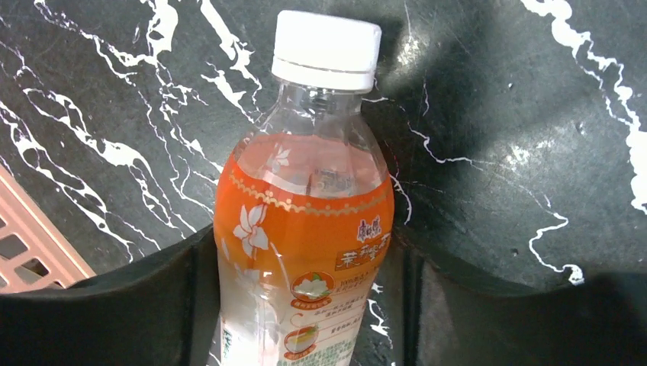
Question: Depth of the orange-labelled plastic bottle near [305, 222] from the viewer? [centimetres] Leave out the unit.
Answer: 9.4

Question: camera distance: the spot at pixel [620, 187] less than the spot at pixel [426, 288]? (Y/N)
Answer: N

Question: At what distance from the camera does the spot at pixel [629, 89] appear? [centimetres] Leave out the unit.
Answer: 10.5

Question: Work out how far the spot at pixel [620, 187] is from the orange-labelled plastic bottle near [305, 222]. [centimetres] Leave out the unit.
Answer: 11.4

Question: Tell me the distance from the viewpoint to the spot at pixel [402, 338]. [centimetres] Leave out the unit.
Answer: 10.4

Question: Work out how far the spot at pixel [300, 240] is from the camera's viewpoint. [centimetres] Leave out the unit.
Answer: 9.5

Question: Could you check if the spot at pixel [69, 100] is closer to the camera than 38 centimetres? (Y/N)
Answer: Y

